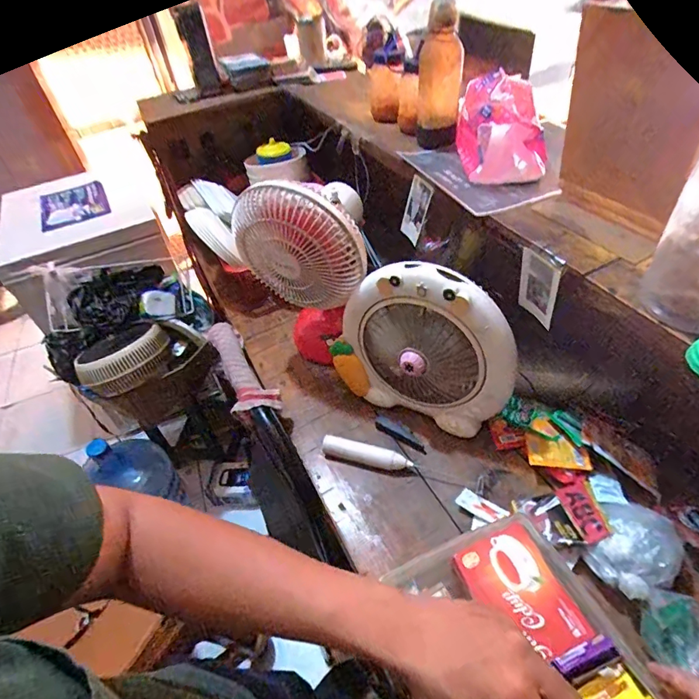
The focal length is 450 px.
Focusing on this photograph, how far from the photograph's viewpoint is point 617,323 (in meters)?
0.62

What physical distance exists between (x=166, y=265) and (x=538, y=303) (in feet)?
3.76

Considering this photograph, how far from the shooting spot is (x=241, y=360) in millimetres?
833

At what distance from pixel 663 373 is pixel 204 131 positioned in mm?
1057

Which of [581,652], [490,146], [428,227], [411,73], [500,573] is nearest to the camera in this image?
[581,652]

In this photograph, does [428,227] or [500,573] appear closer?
[500,573]

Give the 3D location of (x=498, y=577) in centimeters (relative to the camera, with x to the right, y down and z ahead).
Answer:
(15.5, 23.8, 46.8)

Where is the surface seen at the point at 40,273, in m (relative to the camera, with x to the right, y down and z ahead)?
(-0.797, -0.196, 1.154)

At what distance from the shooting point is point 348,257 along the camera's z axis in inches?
24.69

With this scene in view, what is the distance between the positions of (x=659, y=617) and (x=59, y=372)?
4.458ft

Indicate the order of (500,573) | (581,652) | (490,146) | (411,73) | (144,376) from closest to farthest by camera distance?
(581,652) < (500,573) < (490,146) < (411,73) < (144,376)

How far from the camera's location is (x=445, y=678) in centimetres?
29.6

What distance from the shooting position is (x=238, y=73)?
3.189 ft

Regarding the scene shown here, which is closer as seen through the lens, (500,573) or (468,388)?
(500,573)

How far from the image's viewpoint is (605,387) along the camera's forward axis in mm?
639

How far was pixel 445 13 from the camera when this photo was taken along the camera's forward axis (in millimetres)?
569

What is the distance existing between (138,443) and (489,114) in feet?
4.52

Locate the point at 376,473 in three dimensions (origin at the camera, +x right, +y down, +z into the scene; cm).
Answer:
(3.9, 18.2, 65.9)

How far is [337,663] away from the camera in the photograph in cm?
123.0

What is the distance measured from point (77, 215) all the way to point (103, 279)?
0.34m

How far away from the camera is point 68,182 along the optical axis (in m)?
1.66

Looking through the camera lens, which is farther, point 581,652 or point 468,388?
point 468,388

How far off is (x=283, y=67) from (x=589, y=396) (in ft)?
3.09
